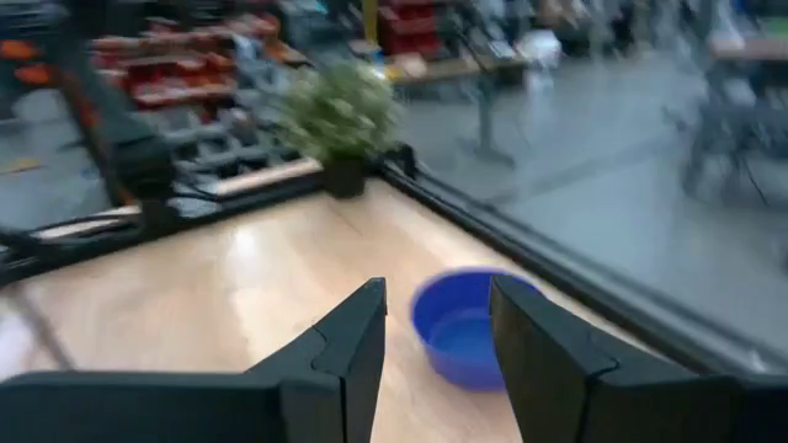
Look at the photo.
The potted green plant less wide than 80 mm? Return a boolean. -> False
